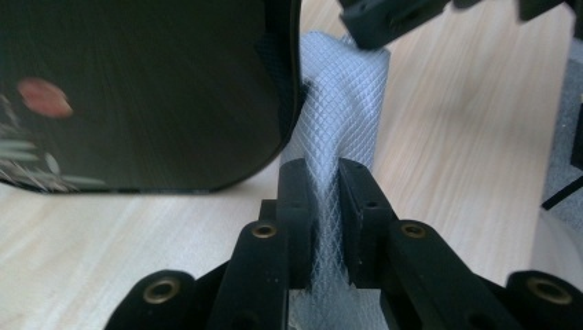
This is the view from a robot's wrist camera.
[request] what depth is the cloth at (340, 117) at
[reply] 4.1 in
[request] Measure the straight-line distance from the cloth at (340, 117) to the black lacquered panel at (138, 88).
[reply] 2.9 in
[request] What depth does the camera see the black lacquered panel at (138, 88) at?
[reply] 4.3 in
